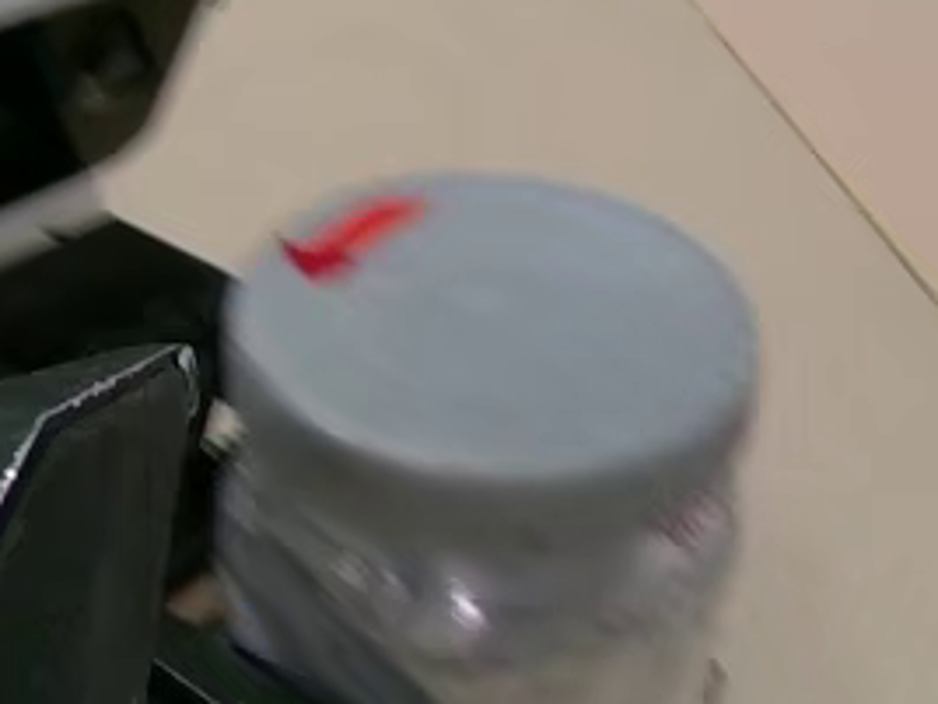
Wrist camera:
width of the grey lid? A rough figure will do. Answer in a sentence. A grasp on the grey lid requires a jaw opening of about 5 cm.
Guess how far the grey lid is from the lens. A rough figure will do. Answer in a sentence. In this image, the depth of the grey lid is roughly 12 cm.
